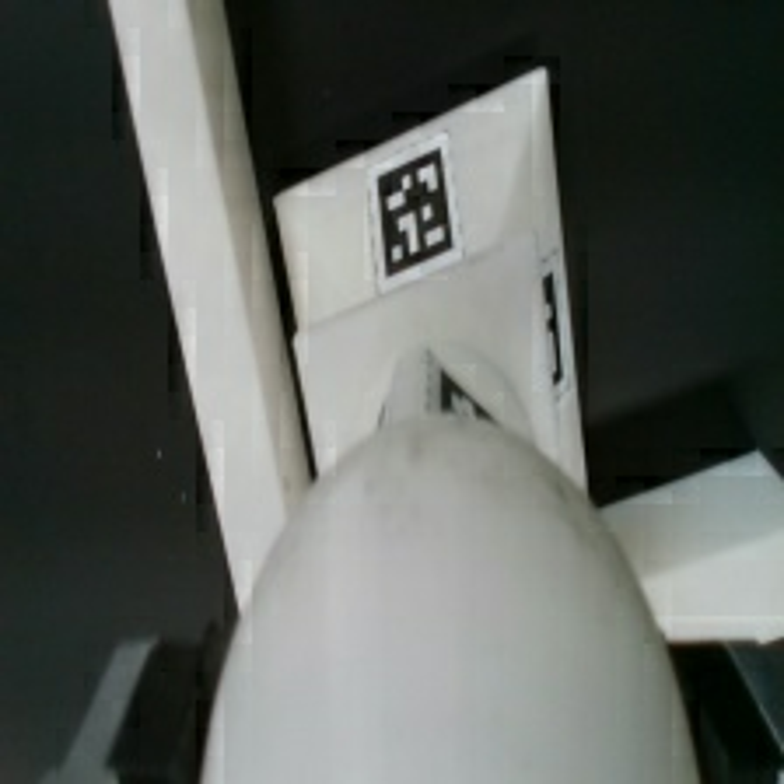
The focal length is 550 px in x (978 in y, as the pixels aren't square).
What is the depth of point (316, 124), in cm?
17.9
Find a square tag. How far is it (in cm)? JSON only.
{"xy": [414, 222], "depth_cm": 16.6}
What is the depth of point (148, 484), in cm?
20.5
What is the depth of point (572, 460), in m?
0.183
